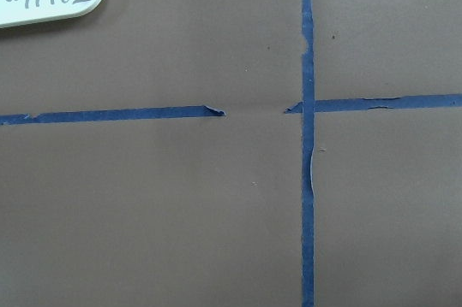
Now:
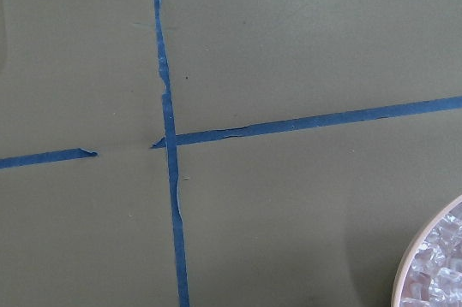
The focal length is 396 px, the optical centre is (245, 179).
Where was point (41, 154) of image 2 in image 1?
[161, 108]
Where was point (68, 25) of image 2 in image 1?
out of view
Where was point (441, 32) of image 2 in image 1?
out of view
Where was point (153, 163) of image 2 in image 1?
[285, 129]
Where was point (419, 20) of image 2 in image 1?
out of view
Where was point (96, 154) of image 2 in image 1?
[222, 113]
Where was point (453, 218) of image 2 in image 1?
out of view
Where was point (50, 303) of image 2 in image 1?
[159, 267]
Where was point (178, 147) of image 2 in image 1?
[316, 114]
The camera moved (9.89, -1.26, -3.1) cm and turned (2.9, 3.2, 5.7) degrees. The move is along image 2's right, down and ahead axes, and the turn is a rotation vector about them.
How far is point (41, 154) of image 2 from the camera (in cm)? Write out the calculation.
Match in image 1: (161, 108)
Lens distortion: small
Without the rotation = (161, 108) rotated by (-2.9, -3.2, -5.7) degrees = (133, 137)
Disparity in x = 133 - 41 = 92 px
Pixels from centre = 133 - 245 = -112 px
Depth = (focal length · move right - pixels from centre · move ahead) / disparity = (396 · 9.89 - (-112) · (-3.1)) / 92 = (3916.44 - 347.2) / 92 = 3569.24 / 92 = 38.8 cm
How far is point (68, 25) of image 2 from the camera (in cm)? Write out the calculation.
Match in image 1: out of view, so can't triangulate
Depth ≈ 39.4 cm
